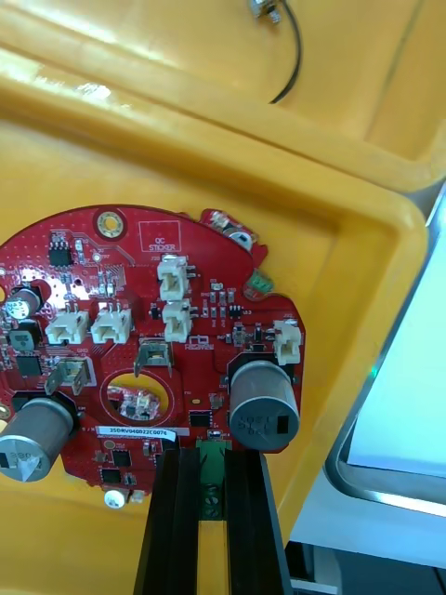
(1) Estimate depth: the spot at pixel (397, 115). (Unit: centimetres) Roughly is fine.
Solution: 20
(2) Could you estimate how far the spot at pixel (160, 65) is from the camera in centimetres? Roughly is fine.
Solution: 15
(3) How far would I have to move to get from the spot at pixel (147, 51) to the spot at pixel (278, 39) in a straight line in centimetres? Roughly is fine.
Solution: 8
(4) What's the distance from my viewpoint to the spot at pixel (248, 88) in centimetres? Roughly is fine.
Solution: 21
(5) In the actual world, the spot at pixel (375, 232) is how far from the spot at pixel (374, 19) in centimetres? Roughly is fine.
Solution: 13
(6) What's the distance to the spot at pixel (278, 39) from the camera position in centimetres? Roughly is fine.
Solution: 21
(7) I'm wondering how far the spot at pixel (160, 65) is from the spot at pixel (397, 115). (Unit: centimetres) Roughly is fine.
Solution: 14
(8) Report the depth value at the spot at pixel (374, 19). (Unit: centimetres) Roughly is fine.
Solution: 21
